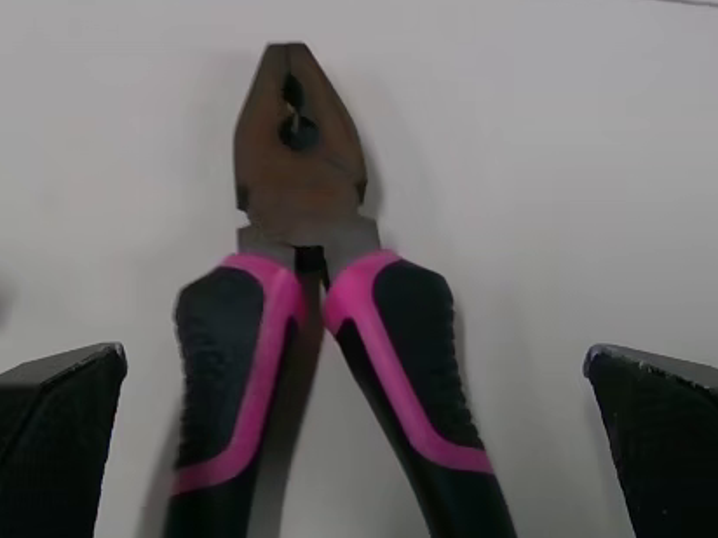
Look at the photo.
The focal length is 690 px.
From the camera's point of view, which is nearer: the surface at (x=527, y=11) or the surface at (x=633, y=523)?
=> The surface at (x=633, y=523).
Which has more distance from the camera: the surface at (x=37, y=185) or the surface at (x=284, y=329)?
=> The surface at (x=37, y=185).
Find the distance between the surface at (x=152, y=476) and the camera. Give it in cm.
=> 11.3 centimetres.
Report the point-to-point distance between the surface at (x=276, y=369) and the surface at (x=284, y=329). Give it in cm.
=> 0.8 centimetres.
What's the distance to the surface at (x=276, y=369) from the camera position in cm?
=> 11.5 centimetres.
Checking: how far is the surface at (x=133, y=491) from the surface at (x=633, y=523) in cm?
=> 7.7 centimetres.
